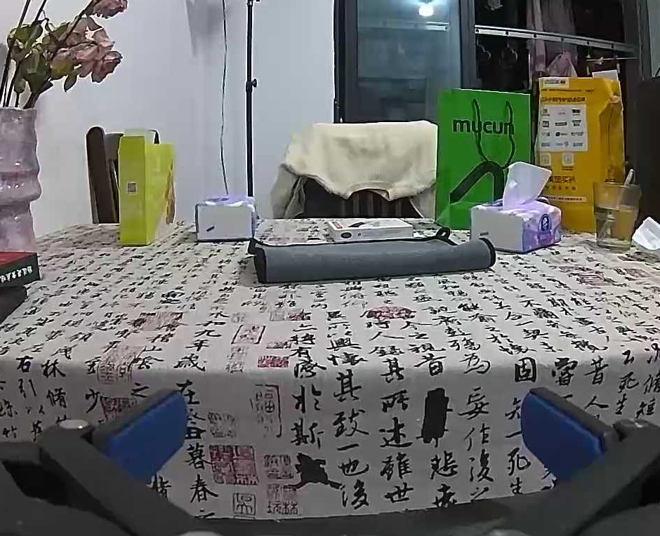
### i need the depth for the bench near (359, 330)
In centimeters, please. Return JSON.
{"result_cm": 44.3}

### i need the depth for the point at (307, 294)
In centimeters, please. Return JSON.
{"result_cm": 55.6}

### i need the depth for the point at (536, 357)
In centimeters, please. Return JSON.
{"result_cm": 36.7}

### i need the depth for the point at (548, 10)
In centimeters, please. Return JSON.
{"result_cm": 321.9}

